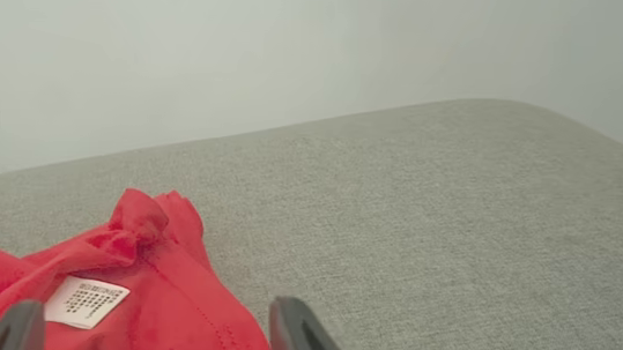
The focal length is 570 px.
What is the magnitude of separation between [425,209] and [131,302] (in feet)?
0.621

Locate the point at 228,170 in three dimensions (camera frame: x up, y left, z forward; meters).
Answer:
(0.004, 0.057, 0.402)

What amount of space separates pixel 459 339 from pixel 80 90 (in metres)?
0.490

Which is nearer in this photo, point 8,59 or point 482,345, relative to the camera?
point 482,345

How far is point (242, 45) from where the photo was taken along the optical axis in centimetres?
63.1

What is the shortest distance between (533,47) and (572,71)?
0.059 metres

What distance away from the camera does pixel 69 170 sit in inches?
16.52

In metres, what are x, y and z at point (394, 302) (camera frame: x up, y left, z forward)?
(-0.058, -0.038, 0.267)

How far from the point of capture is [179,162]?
0.428 meters

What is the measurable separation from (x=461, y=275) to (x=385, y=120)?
22.8cm

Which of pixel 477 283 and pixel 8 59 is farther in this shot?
pixel 8 59

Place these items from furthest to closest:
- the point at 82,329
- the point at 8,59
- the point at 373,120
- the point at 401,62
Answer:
the point at 401,62
the point at 8,59
the point at 373,120
the point at 82,329

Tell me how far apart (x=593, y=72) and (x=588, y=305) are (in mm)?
542

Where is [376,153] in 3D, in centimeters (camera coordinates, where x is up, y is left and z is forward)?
(1.3, -4.3, 42.5)

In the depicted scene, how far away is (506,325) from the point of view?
25.7 centimetres

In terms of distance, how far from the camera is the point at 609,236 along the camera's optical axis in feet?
1.074

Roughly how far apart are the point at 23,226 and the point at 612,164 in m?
0.375

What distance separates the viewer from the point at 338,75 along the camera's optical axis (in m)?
0.673

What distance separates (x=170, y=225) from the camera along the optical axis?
26.9 centimetres

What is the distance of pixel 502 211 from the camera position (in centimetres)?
34.5

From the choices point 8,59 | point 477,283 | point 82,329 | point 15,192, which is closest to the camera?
point 82,329

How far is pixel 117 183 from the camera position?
0.390m

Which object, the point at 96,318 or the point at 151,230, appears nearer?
the point at 96,318
